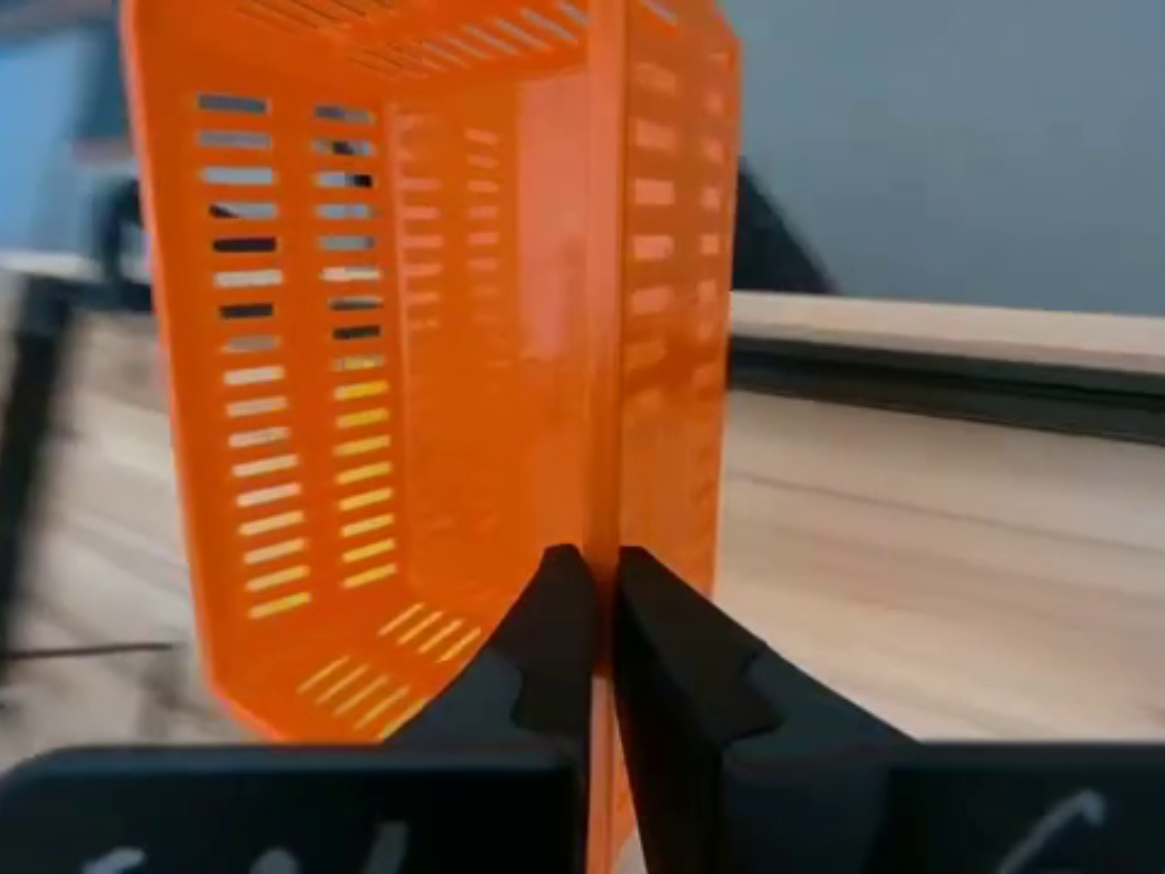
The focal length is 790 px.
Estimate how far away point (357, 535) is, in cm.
20.8
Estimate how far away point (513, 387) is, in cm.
20.1
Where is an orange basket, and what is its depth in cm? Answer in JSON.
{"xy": [438, 168], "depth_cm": 19.9}
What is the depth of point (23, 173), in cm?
253.3
